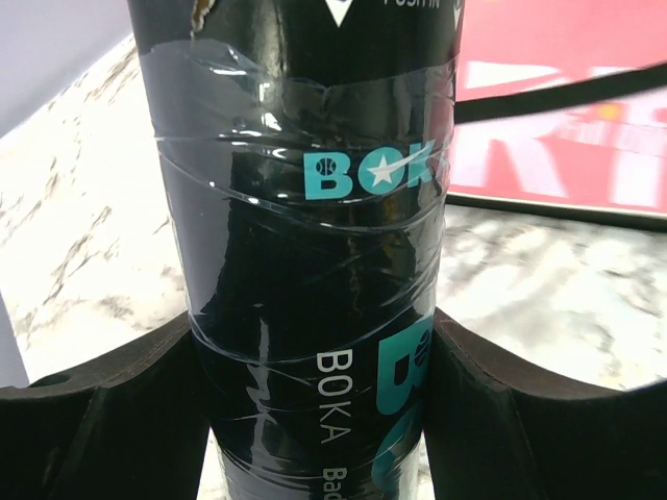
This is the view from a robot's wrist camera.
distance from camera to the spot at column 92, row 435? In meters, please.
0.066 meters

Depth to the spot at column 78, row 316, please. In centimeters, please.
42.1 centimeters

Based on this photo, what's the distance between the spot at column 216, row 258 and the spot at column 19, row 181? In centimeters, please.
52.3 centimeters

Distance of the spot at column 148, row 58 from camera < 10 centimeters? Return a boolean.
true

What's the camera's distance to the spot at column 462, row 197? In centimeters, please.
32.2 centimeters

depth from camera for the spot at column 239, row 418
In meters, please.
0.096 meters

